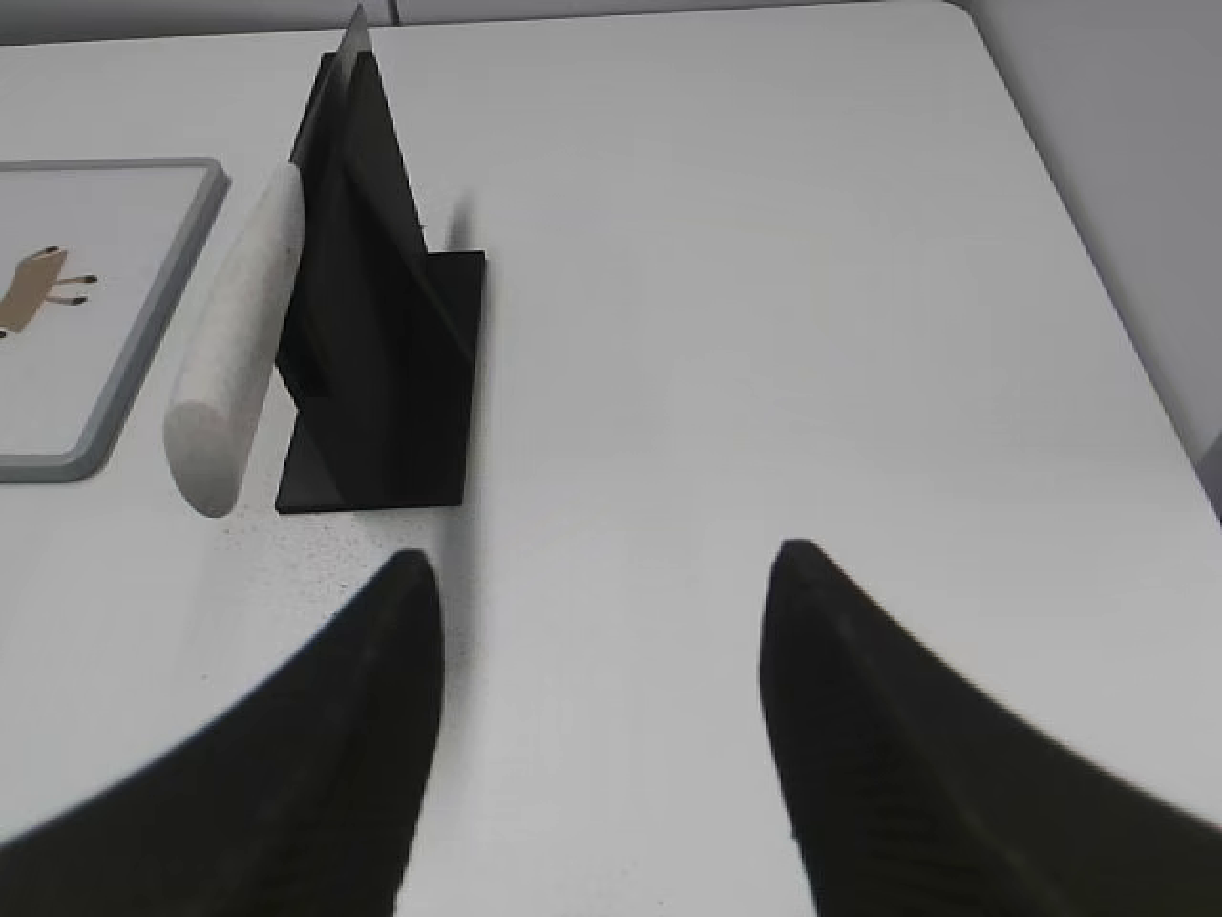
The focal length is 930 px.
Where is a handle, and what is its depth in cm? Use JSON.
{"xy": [214, 409], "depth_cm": 24.1}
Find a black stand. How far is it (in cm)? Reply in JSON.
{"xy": [379, 344], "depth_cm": 38.2}
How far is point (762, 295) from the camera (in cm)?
46.5
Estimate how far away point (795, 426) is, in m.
0.414
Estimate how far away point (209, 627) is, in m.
0.368
